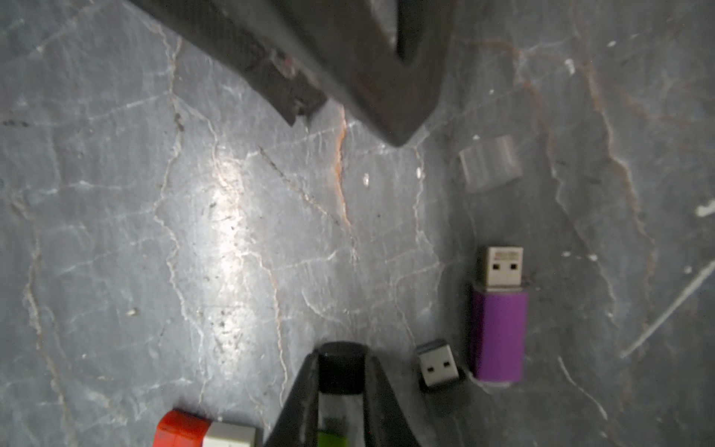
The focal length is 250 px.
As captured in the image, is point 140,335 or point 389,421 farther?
point 140,335

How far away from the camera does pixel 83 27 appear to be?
0.272 ft

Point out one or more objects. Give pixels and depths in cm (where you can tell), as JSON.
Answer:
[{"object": "small black drive", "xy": [438, 367], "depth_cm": 9.0}, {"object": "grey floor", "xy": [193, 231], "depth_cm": 9.1}, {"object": "black cap", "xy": [340, 363], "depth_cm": 9.1}, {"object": "clear cap", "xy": [489, 164]}, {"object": "uncapped purple drive", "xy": [498, 332], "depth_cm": 8.6}]

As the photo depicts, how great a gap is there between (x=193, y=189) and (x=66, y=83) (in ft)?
0.173

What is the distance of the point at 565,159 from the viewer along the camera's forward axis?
8.7cm

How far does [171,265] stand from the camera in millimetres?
92

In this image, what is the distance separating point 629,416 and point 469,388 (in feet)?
0.222

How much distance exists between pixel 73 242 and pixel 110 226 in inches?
0.61

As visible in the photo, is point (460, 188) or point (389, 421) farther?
point (460, 188)

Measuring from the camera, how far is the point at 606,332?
0.310 feet

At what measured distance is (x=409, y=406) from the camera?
0.099 metres

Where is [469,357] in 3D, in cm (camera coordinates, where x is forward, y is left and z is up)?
(9.4, -4.7, -4.7)

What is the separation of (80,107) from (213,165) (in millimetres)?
48

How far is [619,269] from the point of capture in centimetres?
9.2

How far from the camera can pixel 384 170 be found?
0.088 metres

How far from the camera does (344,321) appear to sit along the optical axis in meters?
0.094

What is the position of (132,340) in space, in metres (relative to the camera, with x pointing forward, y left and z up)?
(0.096, 0.081, -0.042)
